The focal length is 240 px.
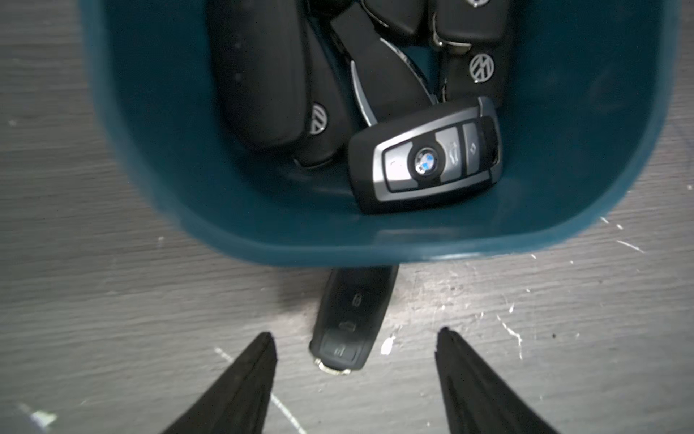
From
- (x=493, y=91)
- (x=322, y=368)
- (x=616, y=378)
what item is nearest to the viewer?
(x=493, y=91)

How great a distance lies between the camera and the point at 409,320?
5.66 inches

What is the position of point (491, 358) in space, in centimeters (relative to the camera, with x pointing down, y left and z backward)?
(8.7, -8.7, -15.1)

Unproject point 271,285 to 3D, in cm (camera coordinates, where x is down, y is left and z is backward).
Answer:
(3.9, 4.4, -13.4)

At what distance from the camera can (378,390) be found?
0.478 feet

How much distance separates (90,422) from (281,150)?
17.4cm

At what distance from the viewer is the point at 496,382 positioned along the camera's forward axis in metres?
0.065

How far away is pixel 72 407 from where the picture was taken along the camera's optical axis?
0.129 metres

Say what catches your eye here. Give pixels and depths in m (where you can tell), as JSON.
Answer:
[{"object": "black car key", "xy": [349, 323], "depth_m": 0.121}, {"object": "teal storage box", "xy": [225, 233]}]

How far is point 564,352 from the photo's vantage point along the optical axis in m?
0.156

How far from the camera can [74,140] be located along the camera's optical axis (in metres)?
0.118

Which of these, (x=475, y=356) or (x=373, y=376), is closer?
(x=475, y=356)

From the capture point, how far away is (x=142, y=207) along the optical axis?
124mm

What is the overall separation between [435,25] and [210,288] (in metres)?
0.164

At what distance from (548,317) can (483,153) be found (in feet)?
0.413

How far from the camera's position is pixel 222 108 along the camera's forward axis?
0.103m

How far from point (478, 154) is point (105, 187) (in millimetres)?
175

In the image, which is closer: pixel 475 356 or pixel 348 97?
pixel 475 356
